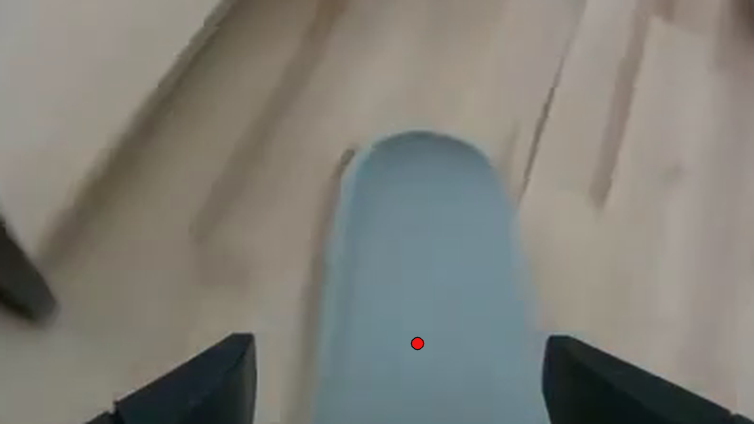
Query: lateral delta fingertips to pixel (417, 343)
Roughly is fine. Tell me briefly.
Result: Roughly 17 millimetres right for pixel (417, 343).
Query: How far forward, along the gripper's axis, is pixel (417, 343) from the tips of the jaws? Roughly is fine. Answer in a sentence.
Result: That'd be 120 millimetres.
